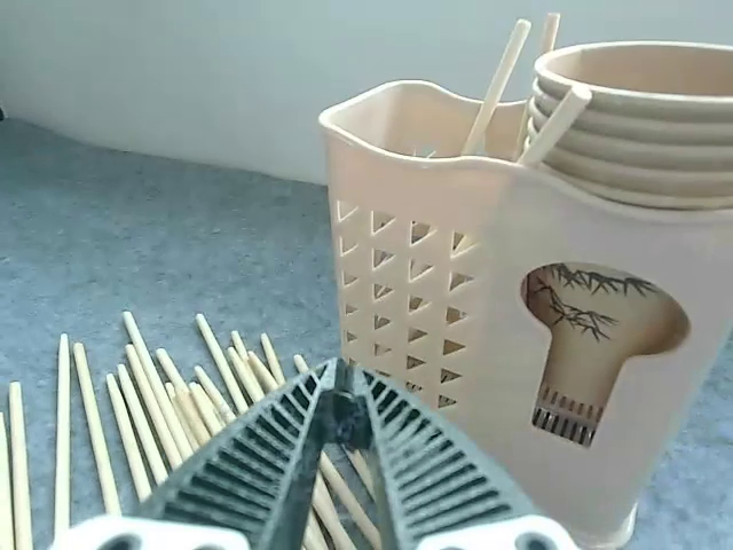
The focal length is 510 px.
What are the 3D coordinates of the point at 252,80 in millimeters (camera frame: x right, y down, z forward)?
(-123, -189, 501)

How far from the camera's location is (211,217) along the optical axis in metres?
0.462

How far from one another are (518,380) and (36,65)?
2.180 feet

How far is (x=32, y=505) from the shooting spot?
0.752 feet

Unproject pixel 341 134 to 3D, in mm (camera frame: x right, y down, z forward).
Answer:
(-13, -48, 174)

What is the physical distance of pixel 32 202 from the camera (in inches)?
18.97

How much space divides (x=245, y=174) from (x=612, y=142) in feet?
1.514

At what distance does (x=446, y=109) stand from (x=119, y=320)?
0.825ft

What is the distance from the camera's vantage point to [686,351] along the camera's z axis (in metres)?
0.156

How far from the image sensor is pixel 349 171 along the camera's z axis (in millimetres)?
180

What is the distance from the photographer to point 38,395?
0.932 ft

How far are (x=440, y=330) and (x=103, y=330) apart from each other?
239mm

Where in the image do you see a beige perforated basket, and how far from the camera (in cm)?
[458,311], 19.1 cm

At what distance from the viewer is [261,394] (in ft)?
0.918

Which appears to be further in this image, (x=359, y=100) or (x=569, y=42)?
(x=569, y=42)

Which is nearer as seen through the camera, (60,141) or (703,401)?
(703,401)

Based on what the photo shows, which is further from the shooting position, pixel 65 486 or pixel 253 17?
pixel 253 17

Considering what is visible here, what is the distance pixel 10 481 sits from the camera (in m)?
0.237
